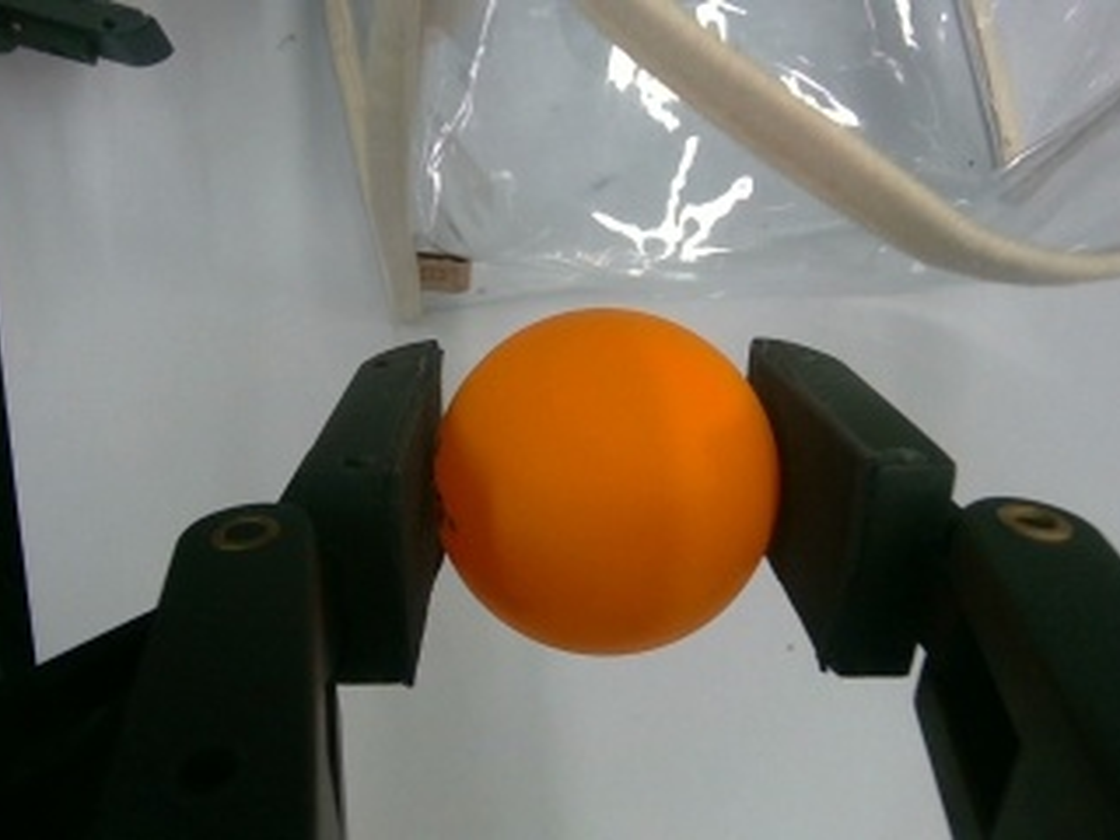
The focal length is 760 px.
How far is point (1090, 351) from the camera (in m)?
0.29
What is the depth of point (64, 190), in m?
0.30
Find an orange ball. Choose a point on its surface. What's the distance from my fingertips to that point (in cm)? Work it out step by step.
Where the fingertips would meet: at (601, 464), depth ≈ 11.2 cm
Orange ball: at (607, 463), depth ≈ 8.7 cm
Forward = object depth - fingertip depth = 8.7 - 11.2 = -2.5 cm
Right of the fingertips ≈ -0.1 cm
Down from the fingertips ≈ -0.1 cm
Total distance = √(forward² + right² + down²) = √((-2.5)² + (-0.1)² + (-0.1)²) = 2.5 cm
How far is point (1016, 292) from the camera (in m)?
0.29
